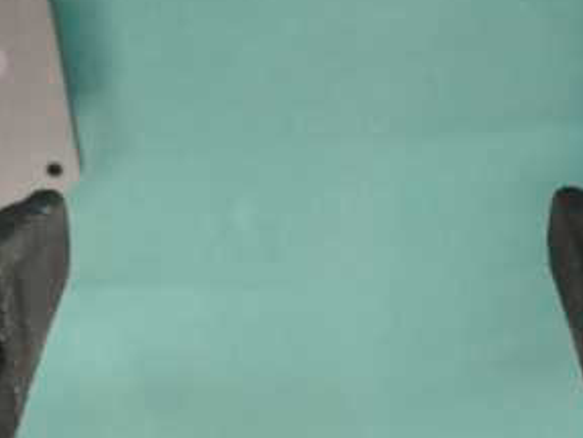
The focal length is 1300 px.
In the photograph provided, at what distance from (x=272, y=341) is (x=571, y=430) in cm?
11.0

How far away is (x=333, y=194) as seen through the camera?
38.9cm

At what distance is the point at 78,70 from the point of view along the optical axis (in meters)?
0.364

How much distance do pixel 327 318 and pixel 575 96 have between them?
105 mm

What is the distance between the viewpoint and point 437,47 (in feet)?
1.194

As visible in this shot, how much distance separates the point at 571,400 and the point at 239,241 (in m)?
0.129

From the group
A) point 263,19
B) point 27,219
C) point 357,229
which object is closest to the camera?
point 27,219

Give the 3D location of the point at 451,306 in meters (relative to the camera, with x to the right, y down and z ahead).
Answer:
(0.051, 0.028, 0.414)

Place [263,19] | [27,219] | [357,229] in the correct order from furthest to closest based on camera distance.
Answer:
1. [357,229]
2. [263,19]
3. [27,219]

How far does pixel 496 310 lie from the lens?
0.416 m

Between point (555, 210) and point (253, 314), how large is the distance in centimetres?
25.7

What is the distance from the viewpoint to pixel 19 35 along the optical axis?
1.129 ft

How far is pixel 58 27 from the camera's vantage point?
34.8 cm

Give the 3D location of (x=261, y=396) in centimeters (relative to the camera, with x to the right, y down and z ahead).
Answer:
(-1.0, 5.8, 43.1)

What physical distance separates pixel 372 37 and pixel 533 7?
45mm

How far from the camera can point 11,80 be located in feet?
1.155

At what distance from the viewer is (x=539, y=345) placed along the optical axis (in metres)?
0.424

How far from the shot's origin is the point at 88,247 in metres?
0.396

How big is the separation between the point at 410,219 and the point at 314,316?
0.046 m

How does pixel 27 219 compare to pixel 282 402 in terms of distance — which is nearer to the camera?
pixel 27 219

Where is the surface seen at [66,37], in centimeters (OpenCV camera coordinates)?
(-6.2, -5.0, 35.8)

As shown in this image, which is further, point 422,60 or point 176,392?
point 176,392
